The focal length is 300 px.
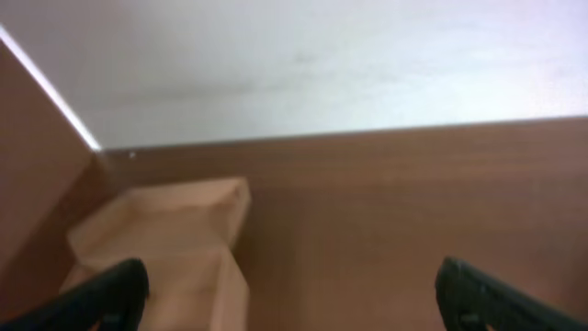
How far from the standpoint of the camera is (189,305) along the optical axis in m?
0.41

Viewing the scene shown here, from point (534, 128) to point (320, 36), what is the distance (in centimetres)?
45.0

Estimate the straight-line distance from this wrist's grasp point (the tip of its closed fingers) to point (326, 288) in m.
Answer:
0.34

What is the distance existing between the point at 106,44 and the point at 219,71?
0.21 meters

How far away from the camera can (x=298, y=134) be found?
65.6 centimetres

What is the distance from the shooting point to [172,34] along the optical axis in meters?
0.52

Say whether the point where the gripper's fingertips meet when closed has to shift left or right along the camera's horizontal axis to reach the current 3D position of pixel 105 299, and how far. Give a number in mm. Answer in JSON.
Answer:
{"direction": "left", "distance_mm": 47}

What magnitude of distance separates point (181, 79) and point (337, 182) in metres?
0.36

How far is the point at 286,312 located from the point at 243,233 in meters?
0.15

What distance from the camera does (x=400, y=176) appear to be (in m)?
0.53

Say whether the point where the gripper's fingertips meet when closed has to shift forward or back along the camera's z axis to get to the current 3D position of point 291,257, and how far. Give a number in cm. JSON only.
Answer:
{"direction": "forward", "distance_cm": 35.1}

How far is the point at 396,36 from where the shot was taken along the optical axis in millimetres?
496

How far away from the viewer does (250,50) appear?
0.53 m

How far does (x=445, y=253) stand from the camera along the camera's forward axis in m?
0.42

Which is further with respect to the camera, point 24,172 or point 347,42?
point 24,172

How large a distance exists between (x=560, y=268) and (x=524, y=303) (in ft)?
1.46

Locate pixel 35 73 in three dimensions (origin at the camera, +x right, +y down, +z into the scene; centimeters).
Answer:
(-51.5, -18.5, 58.5)

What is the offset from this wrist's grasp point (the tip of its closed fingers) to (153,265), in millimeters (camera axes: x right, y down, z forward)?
(-175, 89, 274)

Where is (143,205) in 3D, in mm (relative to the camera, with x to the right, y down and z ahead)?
(-255, 66, 500)

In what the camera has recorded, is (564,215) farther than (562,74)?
No

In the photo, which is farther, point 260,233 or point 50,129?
point 50,129

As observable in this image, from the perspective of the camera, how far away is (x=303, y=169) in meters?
0.58

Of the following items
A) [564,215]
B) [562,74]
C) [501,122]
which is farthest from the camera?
[501,122]

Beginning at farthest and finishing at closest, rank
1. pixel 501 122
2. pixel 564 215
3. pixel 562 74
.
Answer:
1. pixel 501 122
2. pixel 562 74
3. pixel 564 215

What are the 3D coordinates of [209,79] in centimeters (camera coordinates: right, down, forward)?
(-16.5, -16.8, 57.7)

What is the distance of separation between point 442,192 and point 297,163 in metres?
0.27

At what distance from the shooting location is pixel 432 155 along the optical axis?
0.56 metres
